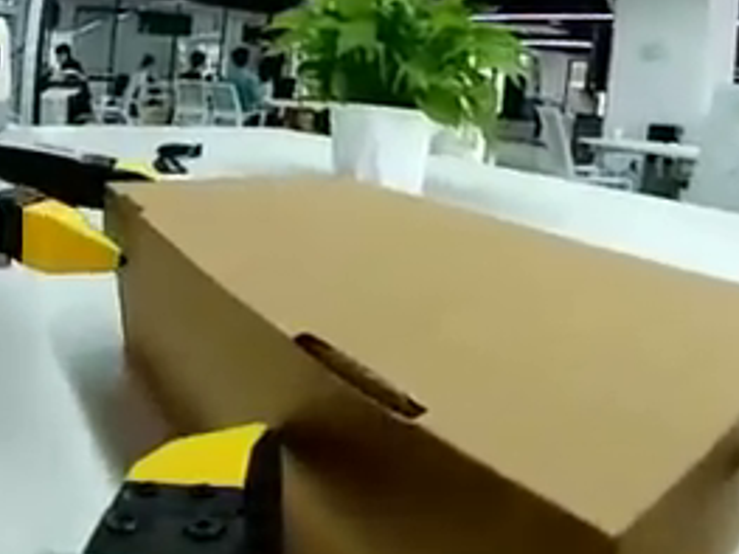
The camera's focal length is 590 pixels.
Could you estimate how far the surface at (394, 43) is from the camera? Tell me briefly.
I'd estimate 717 mm.
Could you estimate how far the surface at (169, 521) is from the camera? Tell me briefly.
I'd estimate 84 mm.
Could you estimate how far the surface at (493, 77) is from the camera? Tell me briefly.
I'd estimate 769 mm.
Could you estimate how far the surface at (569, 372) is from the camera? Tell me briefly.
I'd estimate 114 mm.
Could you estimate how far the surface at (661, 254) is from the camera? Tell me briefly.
I'd estimate 602 mm.
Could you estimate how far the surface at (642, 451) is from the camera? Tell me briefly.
I'd estimate 88 mm.
